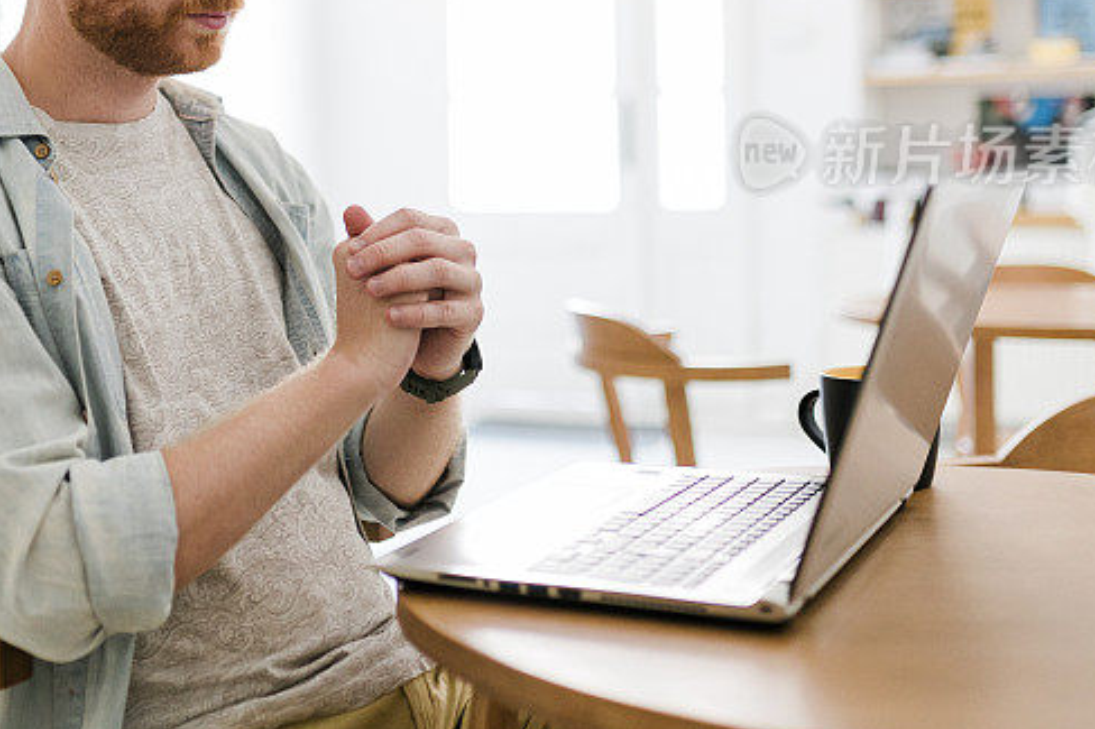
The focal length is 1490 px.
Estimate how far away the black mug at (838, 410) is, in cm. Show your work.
Endpoints: (808, 391), (930, 486)
Actual size: about 12.4 cm
Size in pixels = sqrt((930 - 808)^2 + (486 - 391)^2) = 155 px
Depth = focal length * actual size / size in pixels = 1490 * 12.4 / 155 = 119.2 cm
